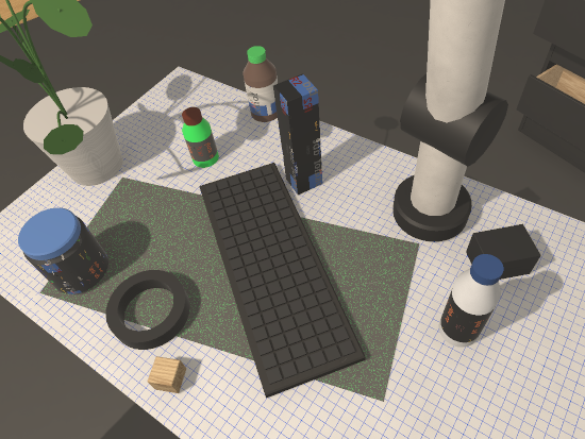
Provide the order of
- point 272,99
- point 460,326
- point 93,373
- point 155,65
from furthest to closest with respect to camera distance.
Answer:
point 155,65 > point 93,373 > point 272,99 > point 460,326

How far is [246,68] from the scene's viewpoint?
0.810m

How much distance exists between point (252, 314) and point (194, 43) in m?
2.173

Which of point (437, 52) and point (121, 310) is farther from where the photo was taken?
point (121, 310)

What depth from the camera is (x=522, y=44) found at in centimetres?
224.3

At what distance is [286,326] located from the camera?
0.612 metres

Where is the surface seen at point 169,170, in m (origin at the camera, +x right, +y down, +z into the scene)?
(-0.211, -0.084, 0.822)

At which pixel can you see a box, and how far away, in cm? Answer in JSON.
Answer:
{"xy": [299, 132], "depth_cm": 66.4}

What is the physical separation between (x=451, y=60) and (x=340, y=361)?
1.185 feet

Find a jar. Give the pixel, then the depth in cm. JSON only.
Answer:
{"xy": [63, 250], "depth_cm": 61.5}

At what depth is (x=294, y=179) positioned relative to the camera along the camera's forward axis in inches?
29.23

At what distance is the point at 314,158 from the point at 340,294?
20.8 cm

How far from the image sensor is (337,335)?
600mm

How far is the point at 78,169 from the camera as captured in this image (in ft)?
2.533

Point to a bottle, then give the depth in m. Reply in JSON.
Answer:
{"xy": [471, 301], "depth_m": 0.509}

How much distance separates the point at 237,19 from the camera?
8.460ft

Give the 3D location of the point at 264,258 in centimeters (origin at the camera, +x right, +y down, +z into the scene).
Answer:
(-4.0, 5.6, 67.7)

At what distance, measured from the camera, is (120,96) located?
7.429 feet

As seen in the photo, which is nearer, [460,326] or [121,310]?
[460,326]

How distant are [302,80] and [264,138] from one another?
0.738ft
